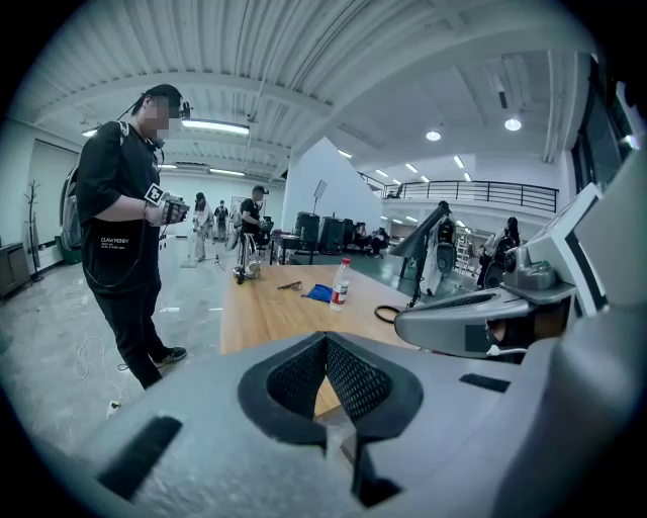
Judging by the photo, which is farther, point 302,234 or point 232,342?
point 302,234

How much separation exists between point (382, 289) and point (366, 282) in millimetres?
131

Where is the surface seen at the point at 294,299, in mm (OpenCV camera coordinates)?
(-131, 192, 685)

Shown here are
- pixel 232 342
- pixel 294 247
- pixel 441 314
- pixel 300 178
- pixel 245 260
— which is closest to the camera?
pixel 441 314

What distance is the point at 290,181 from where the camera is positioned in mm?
3231

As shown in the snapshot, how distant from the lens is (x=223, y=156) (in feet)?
11.94

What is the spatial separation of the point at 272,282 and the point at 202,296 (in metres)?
1.71

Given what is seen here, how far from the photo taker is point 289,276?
0.96 m

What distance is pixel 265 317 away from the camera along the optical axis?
0.52m

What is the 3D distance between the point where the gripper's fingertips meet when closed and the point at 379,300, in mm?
761

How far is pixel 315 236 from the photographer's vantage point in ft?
12.32

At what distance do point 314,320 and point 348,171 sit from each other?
15.768 feet

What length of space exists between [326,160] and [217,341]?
14.355ft

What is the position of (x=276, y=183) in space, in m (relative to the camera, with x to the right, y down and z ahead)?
(-1.708, -2.743, 5.143)

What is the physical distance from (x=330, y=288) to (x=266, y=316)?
1.265 ft

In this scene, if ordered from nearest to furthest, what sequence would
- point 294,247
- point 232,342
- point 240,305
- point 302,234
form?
point 232,342
point 240,305
point 294,247
point 302,234

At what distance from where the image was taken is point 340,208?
4.36 metres

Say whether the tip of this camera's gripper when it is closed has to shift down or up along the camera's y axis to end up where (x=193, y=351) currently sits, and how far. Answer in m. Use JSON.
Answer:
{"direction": "down", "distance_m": 0.745}

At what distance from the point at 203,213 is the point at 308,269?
3.37 metres

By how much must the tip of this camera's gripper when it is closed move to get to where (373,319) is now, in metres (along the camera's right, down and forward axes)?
(0.208, 0.207, 0.503)

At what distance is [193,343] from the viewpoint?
3.380 feet

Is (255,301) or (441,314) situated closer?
(441,314)

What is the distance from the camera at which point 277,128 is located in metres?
2.50

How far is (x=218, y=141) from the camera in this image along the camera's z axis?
2481 mm

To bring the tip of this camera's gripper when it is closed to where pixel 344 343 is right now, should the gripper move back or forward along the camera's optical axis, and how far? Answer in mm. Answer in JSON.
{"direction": "back", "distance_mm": 20}

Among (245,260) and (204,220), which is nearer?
(245,260)

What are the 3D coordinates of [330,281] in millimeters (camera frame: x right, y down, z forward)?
(44, 150, 970)
